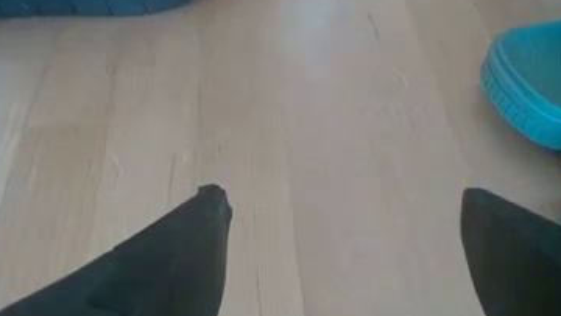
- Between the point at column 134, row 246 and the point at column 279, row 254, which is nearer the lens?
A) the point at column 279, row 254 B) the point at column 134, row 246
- B
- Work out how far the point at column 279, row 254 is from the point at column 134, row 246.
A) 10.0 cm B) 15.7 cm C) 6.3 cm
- B
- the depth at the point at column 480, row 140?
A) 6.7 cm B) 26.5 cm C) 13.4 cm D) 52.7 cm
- B
